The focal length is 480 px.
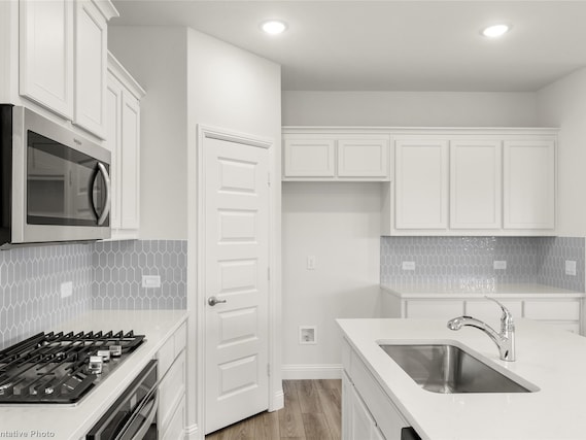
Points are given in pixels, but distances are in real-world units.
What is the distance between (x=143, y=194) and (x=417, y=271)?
269cm

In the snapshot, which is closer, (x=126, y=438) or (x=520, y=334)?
(x=126, y=438)

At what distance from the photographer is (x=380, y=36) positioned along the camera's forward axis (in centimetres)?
330

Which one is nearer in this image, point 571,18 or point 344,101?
point 571,18

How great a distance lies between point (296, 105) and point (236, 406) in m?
2.70

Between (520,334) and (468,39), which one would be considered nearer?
(520,334)

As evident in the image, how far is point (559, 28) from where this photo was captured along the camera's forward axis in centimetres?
318

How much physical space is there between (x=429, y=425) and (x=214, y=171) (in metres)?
2.34

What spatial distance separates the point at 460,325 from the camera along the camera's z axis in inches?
73.9

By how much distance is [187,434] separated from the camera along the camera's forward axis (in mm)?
3013

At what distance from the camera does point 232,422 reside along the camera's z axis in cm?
339

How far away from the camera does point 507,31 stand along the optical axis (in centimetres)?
322

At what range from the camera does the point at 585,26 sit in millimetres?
3149

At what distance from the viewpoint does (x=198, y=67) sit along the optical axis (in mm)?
3179

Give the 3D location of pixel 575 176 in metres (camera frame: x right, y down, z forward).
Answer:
(2.37, -0.36, 4.03)

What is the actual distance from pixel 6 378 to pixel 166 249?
1567mm

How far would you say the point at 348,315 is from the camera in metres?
4.52

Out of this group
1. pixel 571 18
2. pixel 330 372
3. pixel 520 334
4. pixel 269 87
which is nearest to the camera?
pixel 520 334

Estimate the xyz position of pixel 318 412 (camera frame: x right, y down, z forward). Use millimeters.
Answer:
(198, 1482, 3672)

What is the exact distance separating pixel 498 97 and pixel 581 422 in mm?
3927

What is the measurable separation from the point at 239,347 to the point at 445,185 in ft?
7.43

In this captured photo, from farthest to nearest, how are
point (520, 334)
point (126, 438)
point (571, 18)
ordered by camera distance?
1. point (571, 18)
2. point (520, 334)
3. point (126, 438)

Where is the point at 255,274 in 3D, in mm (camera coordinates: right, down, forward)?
(-277, 407, 3555)
